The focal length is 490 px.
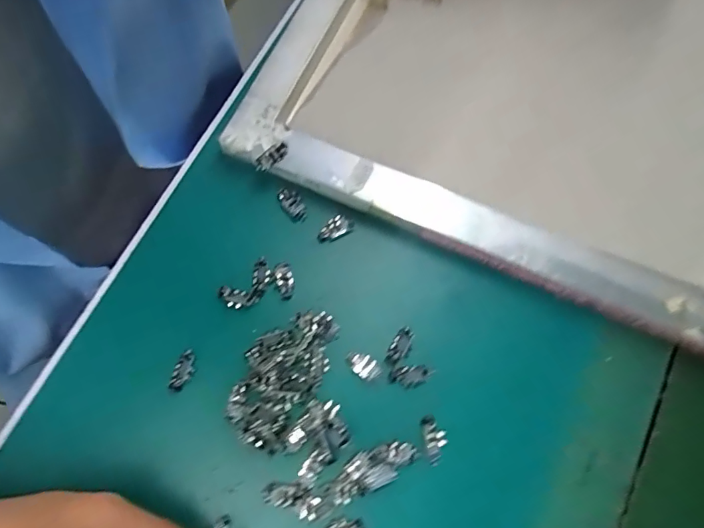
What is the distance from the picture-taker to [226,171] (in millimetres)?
411

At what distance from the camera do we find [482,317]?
382 millimetres

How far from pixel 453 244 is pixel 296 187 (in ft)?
0.37

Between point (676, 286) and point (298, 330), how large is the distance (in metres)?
0.24

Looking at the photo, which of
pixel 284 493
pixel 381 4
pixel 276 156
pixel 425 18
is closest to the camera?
pixel 284 493

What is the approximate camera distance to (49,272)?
0.974 feet

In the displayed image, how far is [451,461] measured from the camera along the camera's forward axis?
364 millimetres

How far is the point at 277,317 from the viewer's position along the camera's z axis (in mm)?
414

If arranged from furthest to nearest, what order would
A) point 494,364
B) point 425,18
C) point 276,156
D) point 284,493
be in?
1. point 425,18
2. point 494,364
3. point 276,156
4. point 284,493

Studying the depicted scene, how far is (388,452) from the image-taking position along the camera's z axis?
0.30 meters

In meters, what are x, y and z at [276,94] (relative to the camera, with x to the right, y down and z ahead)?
(-0.055, -0.123, 0.355)

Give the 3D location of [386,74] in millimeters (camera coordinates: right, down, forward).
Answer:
(55, -312, 819)

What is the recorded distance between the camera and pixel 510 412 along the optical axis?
36.2 cm

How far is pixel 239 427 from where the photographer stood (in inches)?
11.59

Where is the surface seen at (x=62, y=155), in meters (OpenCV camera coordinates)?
(-0.172, -0.065, 0.279)

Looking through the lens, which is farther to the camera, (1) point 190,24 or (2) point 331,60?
(2) point 331,60

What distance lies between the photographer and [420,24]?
0.76 metres

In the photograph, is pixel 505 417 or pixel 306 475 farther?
pixel 505 417

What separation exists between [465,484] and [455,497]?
0.01 m

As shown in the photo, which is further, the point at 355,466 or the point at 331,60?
the point at 331,60

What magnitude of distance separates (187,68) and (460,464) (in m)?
0.34

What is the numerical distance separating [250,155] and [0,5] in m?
0.16

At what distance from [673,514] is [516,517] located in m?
0.10
